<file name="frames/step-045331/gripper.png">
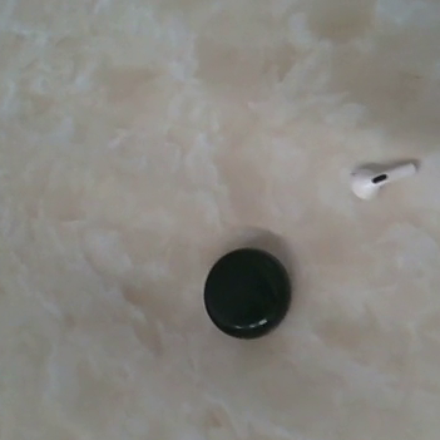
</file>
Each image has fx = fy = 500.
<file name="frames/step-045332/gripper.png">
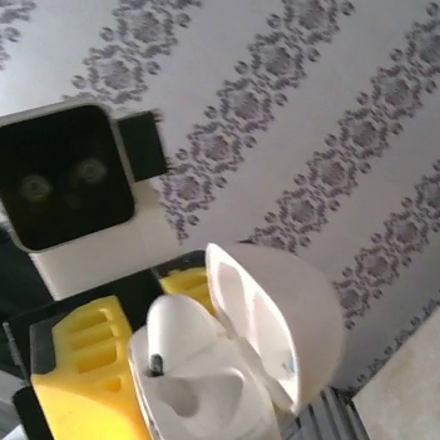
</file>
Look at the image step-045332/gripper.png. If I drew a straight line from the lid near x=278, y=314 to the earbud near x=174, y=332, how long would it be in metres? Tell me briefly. 0.024 m or so.
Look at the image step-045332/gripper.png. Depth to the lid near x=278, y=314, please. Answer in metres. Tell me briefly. 0.077 m.
